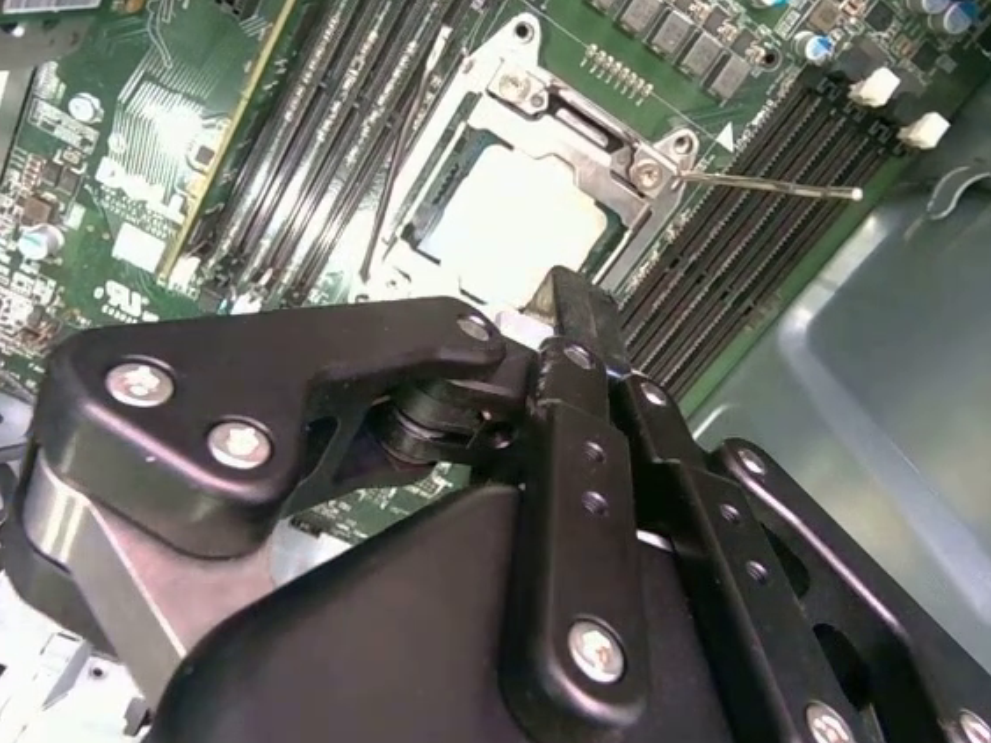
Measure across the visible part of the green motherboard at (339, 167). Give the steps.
Actual span ≈ 27.2 cm
Edge pixels: (4, 167), (905, 167)
Span in pixels = 905 - 4 = 901 px
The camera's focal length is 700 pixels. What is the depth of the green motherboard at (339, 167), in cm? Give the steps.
Distance from the camera = focal length × actual span / span in pixels = 700 × 27.2 / 901 = 21.1 cm
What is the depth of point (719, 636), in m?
0.077
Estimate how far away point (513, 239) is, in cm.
21.2
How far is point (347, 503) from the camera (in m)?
0.267
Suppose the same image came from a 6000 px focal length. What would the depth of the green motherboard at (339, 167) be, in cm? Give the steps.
Distance from the camera = focal length × actual span / span in pixels = 6000 × 27.2 / 901 = 181.1 cm
